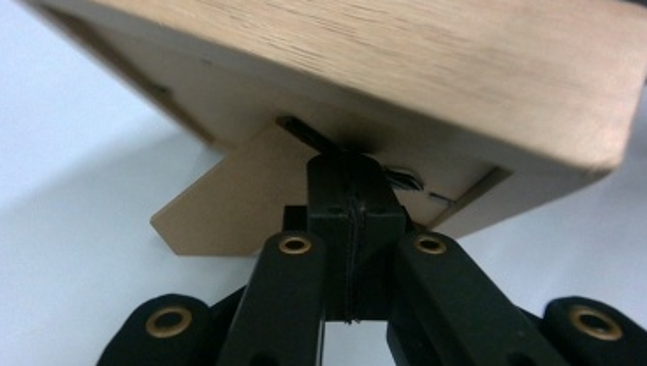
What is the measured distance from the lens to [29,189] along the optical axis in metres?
0.172

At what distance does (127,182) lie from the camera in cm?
17.7

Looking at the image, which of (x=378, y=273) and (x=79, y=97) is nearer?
(x=378, y=273)

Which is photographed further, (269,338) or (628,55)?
(628,55)

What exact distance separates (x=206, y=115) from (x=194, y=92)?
0.85 inches

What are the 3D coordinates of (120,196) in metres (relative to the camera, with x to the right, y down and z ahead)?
(-0.094, 0.006, 0.172)

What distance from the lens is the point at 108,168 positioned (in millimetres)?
180

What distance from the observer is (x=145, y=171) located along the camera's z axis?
0.590 ft

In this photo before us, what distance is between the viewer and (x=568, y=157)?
2.81 inches

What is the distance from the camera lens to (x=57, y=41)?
230 millimetres

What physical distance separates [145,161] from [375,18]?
15.3 centimetres

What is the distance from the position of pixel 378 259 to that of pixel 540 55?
5.1cm

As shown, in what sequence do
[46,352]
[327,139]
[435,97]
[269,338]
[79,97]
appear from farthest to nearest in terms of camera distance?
[79,97]
[46,352]
[327,139]
[435,97]
[269,338]

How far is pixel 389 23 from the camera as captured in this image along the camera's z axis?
68 millimetres

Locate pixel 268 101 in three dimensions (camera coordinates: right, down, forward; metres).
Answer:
(-0.014, -0.021, 0.096)

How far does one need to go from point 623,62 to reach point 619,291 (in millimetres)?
123

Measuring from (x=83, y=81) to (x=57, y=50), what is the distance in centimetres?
3.8

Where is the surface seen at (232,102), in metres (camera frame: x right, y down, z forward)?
(-0.027, -0.024, 0.110)

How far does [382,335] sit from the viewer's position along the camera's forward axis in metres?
0.145

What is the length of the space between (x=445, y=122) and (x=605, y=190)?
0.518 feet

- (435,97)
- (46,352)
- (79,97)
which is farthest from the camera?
(79,97)

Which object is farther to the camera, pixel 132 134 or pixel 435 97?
pixel 132 134

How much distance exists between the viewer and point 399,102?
74mm
